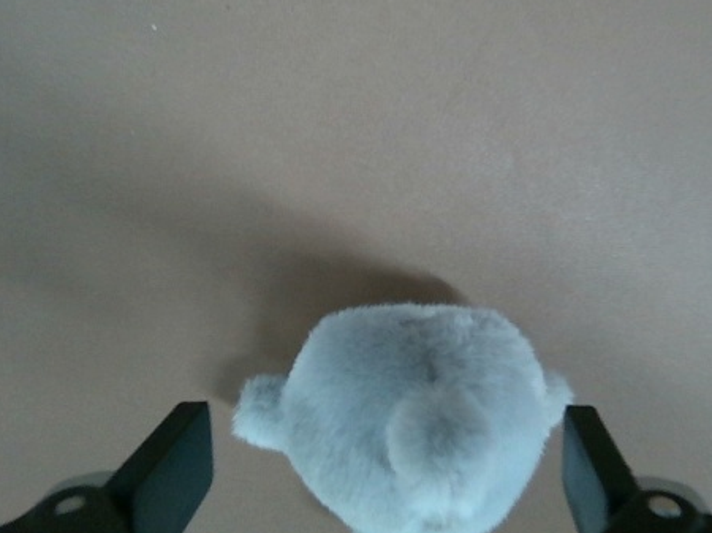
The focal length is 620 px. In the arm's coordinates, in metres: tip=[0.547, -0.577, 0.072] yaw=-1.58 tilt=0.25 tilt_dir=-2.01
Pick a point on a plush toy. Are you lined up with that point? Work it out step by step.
Plush toy: pixel (412, 415)
Where the gripper would land: (387, 441)
Error right in the picture ≈ 0.005 m
Error up in the picture ≈ 0.013 m
Picture right, in the arm's axes = (cos(yaw), sin(yaw)) = (cos(-1.58), sin(-1.58)) = (-0.009, -1.000)
Picture up, in the arm's axes = (-sin(yaw), cos(yaw)) = (1.000, -0.009)
Move = error right × picture right + error up × picture up = 0.005 × (-0.009, -1.000) + 0.013 × (1.000, -0.009) = (0.013, -0.005) m
Goal = tip + move = (0.547, -0.577) + (0.013, -0.005) = (0.560, -0.582) m
Distance to move = √(0.013² + (-0.005)²) = 0.014 m
Lined up (within 0.02 m)? 0.014 < 0.02, so yes
